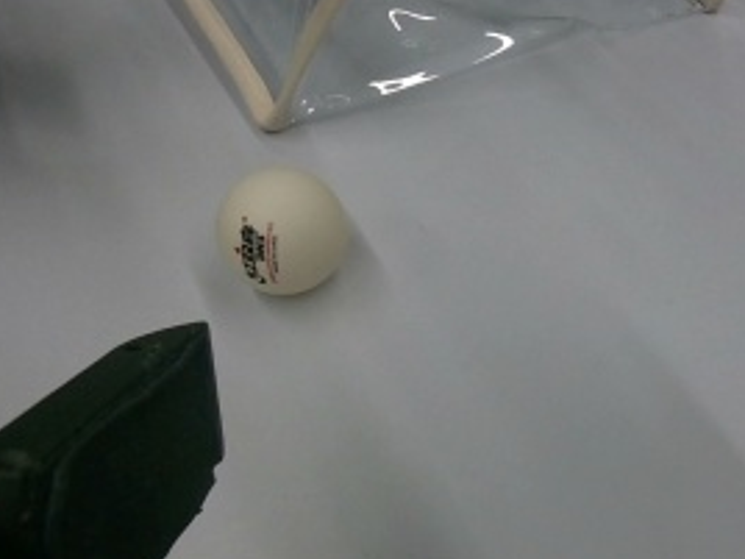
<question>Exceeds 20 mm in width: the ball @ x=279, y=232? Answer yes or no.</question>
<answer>Yes.</answer>
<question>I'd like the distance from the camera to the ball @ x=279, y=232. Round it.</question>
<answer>Approximately 0.17 m.</answer>
